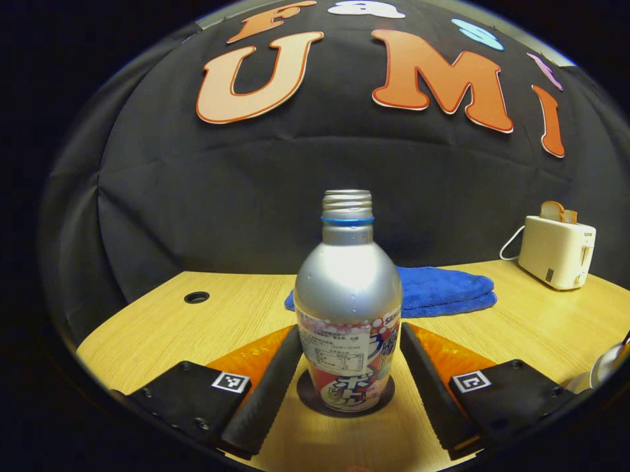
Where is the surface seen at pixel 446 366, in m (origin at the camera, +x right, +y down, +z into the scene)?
(0.066, 0.079, 0.074)

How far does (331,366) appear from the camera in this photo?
0.097 m

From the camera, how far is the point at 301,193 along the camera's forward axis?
363mm

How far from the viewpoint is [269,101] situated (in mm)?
303

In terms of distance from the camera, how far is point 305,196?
36.5cm

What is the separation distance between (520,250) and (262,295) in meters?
0.657

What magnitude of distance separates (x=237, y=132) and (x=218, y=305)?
349mm

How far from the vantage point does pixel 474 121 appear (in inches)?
10.70

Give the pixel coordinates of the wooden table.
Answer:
[519, 328]

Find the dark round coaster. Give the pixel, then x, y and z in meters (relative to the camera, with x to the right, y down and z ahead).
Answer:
(311, 396), at (-0.010, 0.148, 0.124)

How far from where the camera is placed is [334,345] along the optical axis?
0.092m

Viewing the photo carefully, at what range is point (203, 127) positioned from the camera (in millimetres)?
329

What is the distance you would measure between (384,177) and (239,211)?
0.907ft

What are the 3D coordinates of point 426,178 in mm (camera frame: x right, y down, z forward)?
(202, -123, 333)

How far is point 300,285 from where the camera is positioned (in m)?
0.104

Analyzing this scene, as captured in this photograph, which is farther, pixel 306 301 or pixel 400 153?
pixel 400 153

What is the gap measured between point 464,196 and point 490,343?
32.8 centimetres

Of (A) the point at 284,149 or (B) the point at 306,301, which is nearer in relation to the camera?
(B) the point at 306,301
